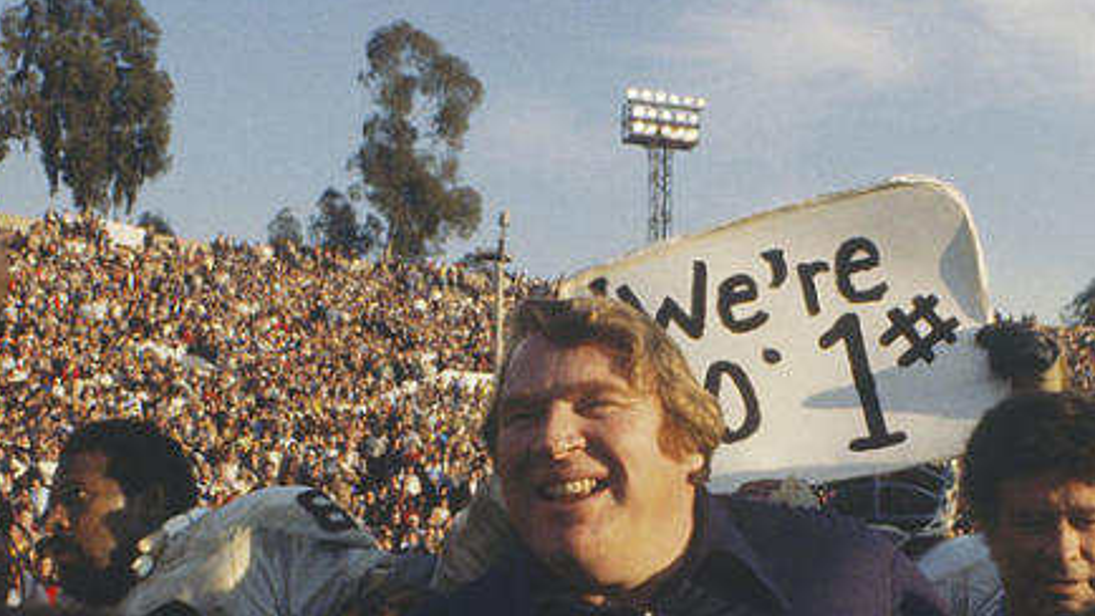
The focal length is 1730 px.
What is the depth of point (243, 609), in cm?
232.4
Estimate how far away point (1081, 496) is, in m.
2.081
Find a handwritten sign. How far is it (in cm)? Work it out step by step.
Position in the image: (826, 329)
Endpoints: (558, 289), (967, 339)
Size in the image = √((967 − 558)² + (339 − 289)²) = 412 px
Real size ≈ 64.5 cm
Depth = focal length × real size ÷ size in the image = 1730 × 64.5 ÷ 412 = 270.8 cm
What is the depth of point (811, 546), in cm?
184.3
